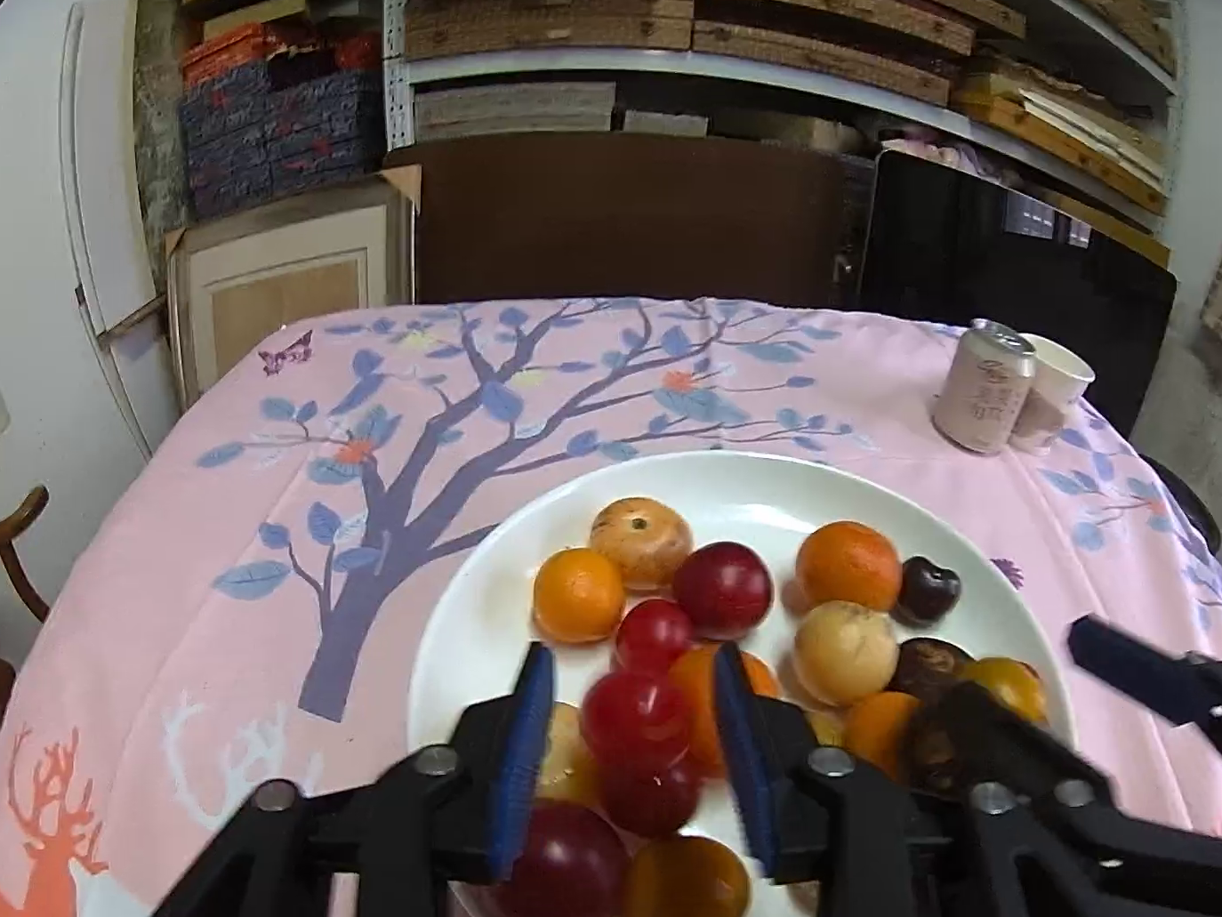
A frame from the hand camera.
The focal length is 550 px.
Question: Hey, how wide's the red tomato at pixel 631,715?
Answer: approx. 3 centimeters

Question: Which of the dark purple fruit at pixel 928,586 or the paper cup at pixel 1062,374 is the shorter distance from the camera?
Answer: the dark purple fruit

Question: Calculate the distance from the drink can at pixel 992,370 to the paper cup at pixel 1062,374.
Answer: approx. 7 centimeters

Question: The drink can at pixel 992,370 and the red tomato at pixel 631,715: which of them is farther from the lens?
Answer: the drink can

